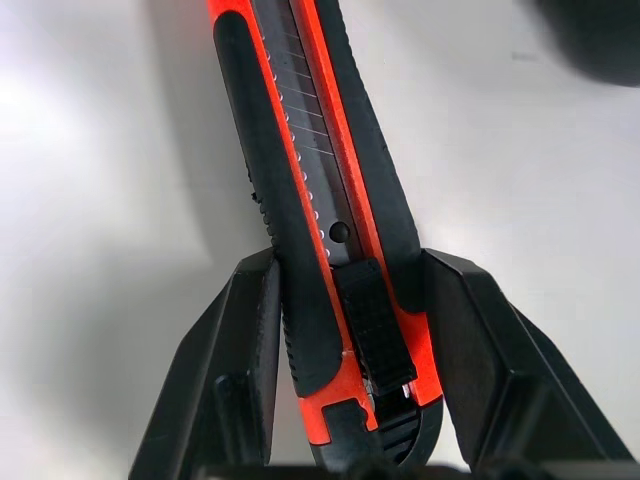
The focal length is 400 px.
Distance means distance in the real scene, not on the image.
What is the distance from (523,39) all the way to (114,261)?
0.486ft

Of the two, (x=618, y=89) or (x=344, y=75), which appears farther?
(x=618, y=89)

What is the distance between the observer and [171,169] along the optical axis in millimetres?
104

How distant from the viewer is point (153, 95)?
0.11m

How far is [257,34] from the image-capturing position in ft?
0.31

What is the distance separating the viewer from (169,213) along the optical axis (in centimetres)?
10.2

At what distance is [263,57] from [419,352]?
79 mm

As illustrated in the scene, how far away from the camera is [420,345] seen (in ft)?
0.30

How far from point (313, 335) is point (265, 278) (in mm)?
19

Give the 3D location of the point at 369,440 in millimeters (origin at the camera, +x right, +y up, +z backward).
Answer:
(11, -45, -89)

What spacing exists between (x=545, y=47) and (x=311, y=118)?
97 millimetres

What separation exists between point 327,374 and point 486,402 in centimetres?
3.4

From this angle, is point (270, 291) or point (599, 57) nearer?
point (270, 291)

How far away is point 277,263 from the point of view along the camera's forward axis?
8.9 centimetres

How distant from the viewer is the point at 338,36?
0.317ft

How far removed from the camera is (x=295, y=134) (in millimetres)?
93

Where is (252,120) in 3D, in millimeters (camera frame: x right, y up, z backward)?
(-15, 28, -92)

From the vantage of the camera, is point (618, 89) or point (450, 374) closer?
point (450, 374)

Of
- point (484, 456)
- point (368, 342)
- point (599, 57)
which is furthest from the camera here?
point (599, 57)

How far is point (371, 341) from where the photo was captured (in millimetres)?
89

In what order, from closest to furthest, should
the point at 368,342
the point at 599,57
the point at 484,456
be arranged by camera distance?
the point at 484,456
the point at 368,342
the point at 599,57

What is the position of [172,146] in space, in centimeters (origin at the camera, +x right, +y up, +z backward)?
(-3.9, 2.5, -10.4)

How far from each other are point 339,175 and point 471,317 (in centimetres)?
4.4
